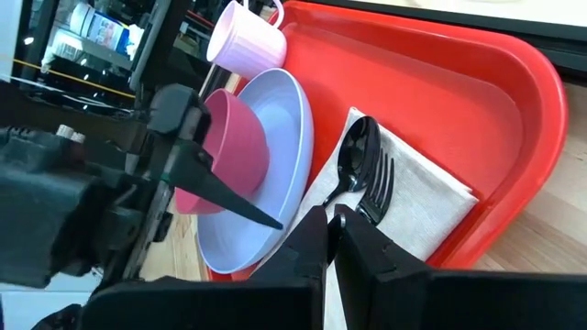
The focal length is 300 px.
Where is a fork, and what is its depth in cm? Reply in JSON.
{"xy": [371, 209], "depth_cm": 22.3}
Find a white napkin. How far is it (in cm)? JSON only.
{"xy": [433, 200], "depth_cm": 18.6}
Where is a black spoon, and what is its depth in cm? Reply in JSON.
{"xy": [361, 141], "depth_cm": 22.4}
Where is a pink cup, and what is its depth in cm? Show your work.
Position in the image: (248, 47)
Opposite edges: (210, 39), (285, 39)
Size in the image = 285 - 210 = 75 px
Real size ≈ 10.6 cm
Distance = focal length · real size / size in the image = 300 · 10.6 / 75 = 42.4 cm
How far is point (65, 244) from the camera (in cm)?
13.7
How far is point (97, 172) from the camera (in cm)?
16.3
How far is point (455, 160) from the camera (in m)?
0.190
